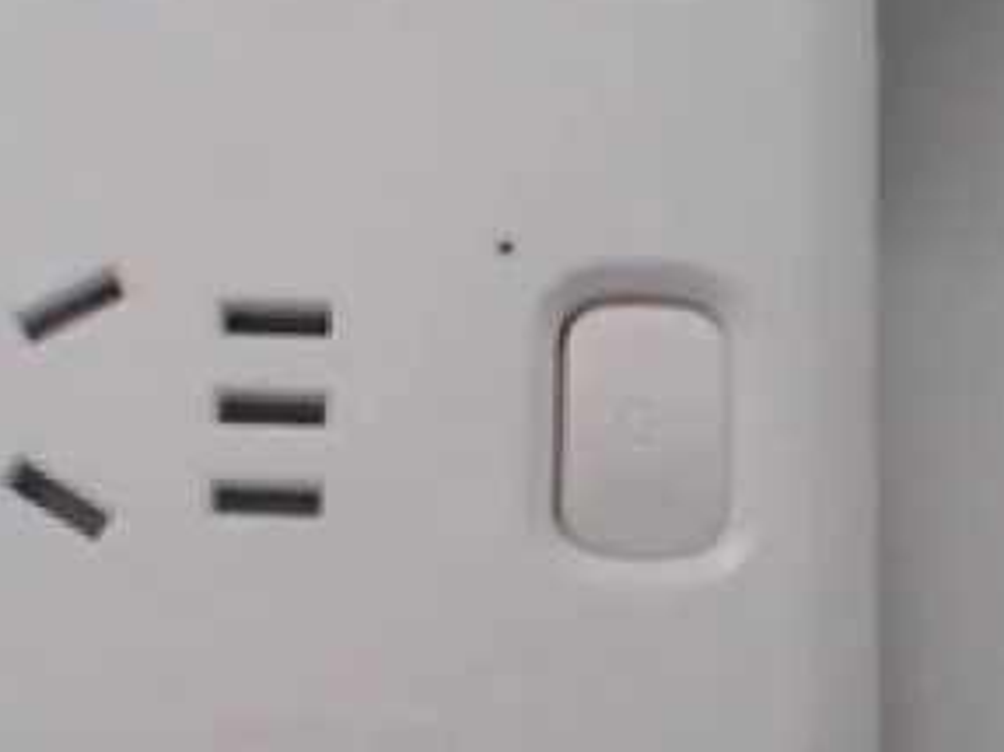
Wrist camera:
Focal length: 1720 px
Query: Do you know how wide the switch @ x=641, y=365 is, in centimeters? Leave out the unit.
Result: 1.1
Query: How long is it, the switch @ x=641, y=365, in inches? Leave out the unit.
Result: 0.7
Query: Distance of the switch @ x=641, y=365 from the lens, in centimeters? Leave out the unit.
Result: 11.4
